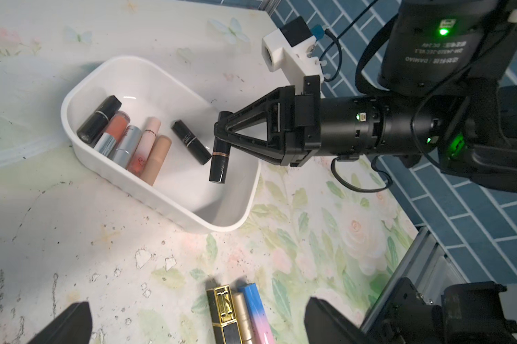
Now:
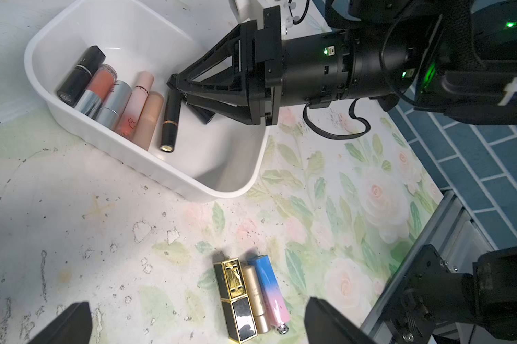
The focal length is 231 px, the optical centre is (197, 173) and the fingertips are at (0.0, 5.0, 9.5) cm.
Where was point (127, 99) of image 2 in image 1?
[138, 141]
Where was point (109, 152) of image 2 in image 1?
[121, 187]
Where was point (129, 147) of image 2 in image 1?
[139, 184]
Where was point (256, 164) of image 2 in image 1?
[248, 201]
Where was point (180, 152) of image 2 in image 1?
[181, 188]
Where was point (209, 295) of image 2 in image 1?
[201, 320]
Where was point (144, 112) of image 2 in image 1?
[152, 153]
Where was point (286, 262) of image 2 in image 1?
[273, 290]
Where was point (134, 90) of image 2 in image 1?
[144, 133]
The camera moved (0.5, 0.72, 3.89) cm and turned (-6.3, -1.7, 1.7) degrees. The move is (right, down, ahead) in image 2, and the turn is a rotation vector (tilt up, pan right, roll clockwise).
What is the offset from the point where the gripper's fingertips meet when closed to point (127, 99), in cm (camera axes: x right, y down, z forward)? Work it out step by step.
In image 1: (138, 141)
Lens distortion: small, but non-square pixels can throw off triangulation
Estimated depth ≈ 27.1 cm
Right of the camera ≈ -8.2 cm
Down from the camera ≈ -8.1 cm
From the fingertips = (right, down, depth) - fingertips = (-8.2, -8.1, 27.1) - (0.0, 5.0, 9.5) = (-8.2, -13.1, 17.6) cm
Would closing now pinch that exact spot? no
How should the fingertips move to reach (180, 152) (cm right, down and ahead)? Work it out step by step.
In image 1: (181, 188)
Lens distortion: small, but non-square pixels can throw off triangulation
Estimated depth ≈ 29.4 cm
Right of the camera ≈ -2.1 cm
Down from the camera ≈ -2.5 cm
From the fingertips = (right, down, depth) - fingertips = (-2.1, -2.5, 29.4) - (0.0, 5.0, 9.5) = (-2.1, -7.5, 19.9) cm
Would closing now pinch that exact spot? no
